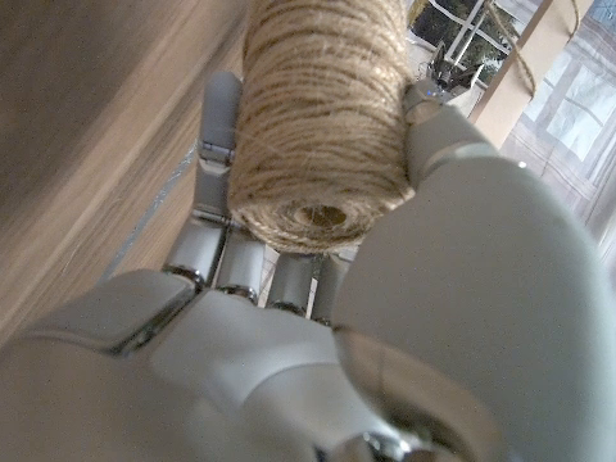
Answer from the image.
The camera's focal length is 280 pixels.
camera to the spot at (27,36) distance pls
roughly 12.8 cm

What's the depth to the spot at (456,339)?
roughly 4.5 cm

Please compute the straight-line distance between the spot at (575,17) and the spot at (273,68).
roughly 25.5 cm

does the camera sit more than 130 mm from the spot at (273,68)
no

